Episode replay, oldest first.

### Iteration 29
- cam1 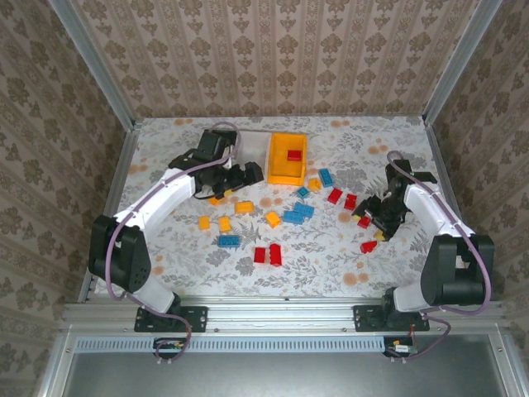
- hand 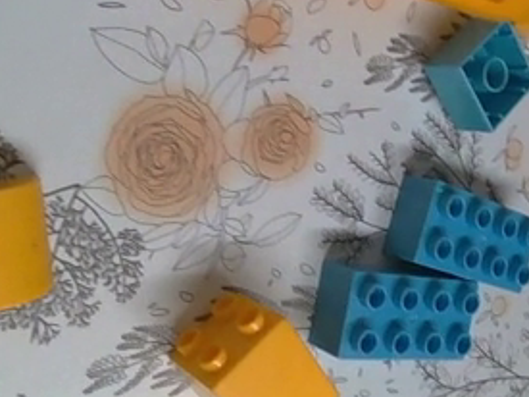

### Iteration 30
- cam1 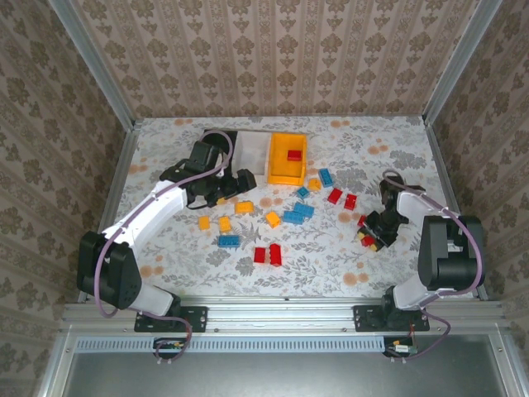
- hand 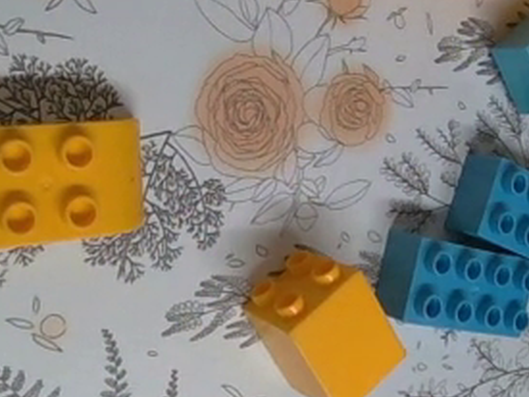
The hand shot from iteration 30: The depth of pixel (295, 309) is 23.3 cm.
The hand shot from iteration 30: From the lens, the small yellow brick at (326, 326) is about 23.4 cm away.
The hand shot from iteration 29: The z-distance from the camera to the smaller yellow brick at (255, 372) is 22.8 cm.
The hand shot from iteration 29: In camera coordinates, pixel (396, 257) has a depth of 29.3 cm.
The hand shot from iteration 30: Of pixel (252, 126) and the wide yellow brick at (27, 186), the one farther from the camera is pixel (252, 126).
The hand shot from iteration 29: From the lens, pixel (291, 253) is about 26.8 cm away.
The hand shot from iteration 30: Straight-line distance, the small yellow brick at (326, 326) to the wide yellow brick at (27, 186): 9.9 cm.
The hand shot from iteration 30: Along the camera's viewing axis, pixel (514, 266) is 29.2 cm out.
